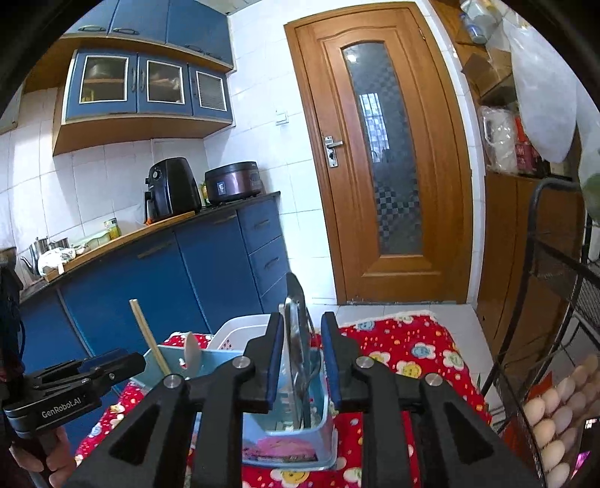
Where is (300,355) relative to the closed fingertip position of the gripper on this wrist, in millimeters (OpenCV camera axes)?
(-1, 32, 29)

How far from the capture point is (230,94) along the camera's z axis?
121.4 centimetres

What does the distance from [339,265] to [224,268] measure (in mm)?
723

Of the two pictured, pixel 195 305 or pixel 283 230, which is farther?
pixel 283 230

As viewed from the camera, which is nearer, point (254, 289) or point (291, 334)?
point (291, 334)

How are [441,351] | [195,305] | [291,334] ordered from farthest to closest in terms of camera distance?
[195,305] > [441,351] > [291,334]

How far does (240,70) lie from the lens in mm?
1120

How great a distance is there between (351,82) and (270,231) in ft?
3.274

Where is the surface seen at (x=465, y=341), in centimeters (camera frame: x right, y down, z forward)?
(84.1, 41.3, 90.2)

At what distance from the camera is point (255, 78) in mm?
1122

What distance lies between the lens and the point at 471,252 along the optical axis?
1.051 metres

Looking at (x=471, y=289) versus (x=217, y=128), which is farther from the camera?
(x=217, y=128)

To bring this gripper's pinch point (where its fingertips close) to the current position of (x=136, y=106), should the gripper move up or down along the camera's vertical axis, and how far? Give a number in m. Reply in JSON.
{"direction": "up", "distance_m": 0.721}

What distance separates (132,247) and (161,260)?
4.80 inches

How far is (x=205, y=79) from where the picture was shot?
989 millimetres

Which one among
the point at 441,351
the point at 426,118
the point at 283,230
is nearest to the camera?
the point at 441,351

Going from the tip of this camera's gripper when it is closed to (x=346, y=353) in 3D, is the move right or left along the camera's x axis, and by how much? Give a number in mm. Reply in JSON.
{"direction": "right", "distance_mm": 17}

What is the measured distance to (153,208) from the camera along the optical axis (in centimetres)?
89.0

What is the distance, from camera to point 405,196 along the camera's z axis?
112.2 centimetres

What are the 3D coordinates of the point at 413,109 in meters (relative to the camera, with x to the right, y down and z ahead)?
(0.592, -0.793, 0.908)

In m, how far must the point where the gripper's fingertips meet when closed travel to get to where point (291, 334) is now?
0.036

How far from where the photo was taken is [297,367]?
0.158m

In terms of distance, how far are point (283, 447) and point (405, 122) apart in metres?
1.331

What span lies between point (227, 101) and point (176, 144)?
442mm

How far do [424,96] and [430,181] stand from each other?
18.96 inches

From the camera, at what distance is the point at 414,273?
1.245 m

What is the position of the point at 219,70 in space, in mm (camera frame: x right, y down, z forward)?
(-539, -1265, 1062)
